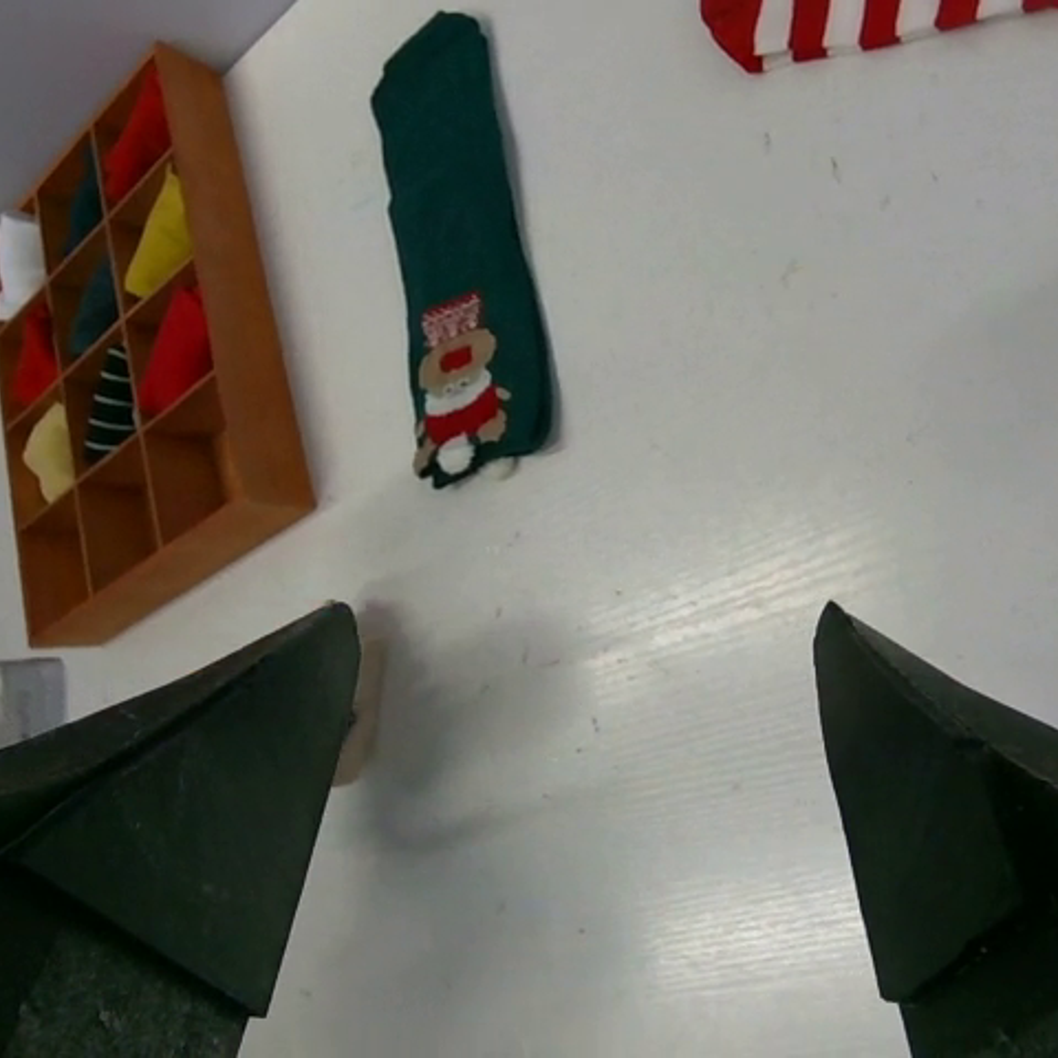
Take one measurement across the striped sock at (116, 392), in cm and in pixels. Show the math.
Real size ~ 7.3 cm
Endpoints: (106, 455), (124, 351)
Size in pixels = sqrt((124 - 106)**2 + (455 - 351)**2) = 106 px
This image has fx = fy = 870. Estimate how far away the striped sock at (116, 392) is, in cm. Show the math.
Depth = focal length * real size / size in pixels = 870 * 7.3 / 106 = 59.9 cm
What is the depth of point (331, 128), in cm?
55.2
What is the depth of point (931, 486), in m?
0.339
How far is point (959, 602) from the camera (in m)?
0.330
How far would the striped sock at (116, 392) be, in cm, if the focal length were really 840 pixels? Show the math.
Depth = focal length * real size / size in pixels = 840 * 7.3 / 106 = 57.8 cm
